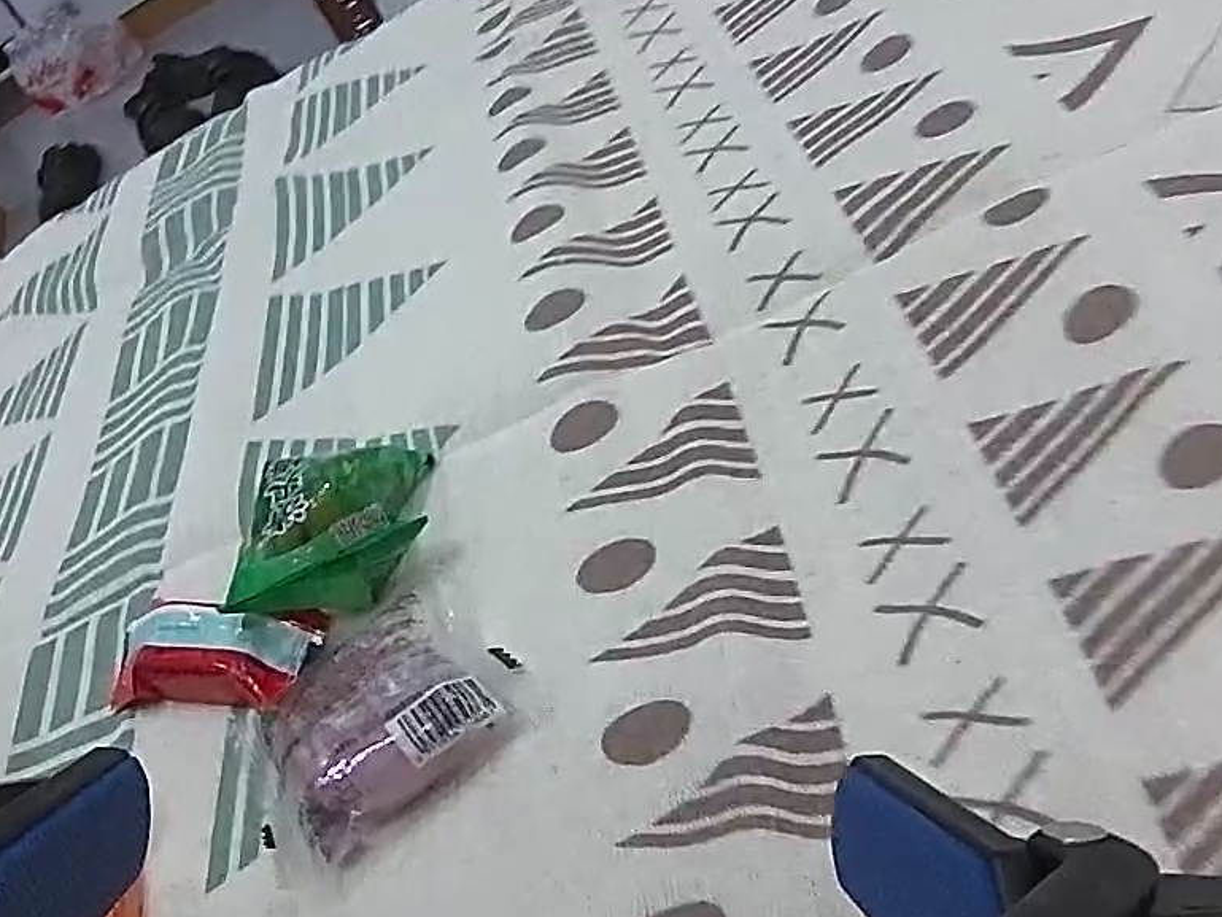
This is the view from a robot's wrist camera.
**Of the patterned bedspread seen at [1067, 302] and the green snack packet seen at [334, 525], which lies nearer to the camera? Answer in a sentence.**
Between the patterned bedspread seen at [1067, 302] and the green snack packet seen at [334, 525], the one closer to the camera is the patterned bedspread.

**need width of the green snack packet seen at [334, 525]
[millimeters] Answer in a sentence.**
A grasp on the green snack packet seen at [334, 525] requires a jaw opening of about 39 mm.

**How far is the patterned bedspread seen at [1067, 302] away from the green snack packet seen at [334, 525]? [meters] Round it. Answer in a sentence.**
The straight-line distance between the patterned bedspread seen at [1067, 302] and the green snack packet seen at [334, 525] is 0.17 m.

